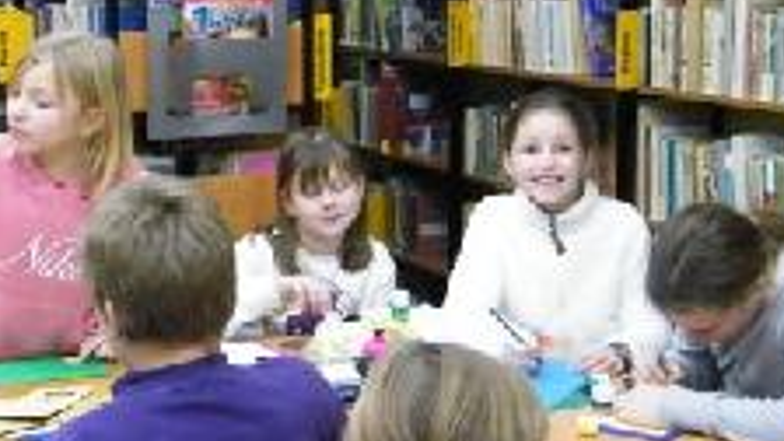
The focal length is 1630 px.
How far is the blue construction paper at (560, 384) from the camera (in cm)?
292.2
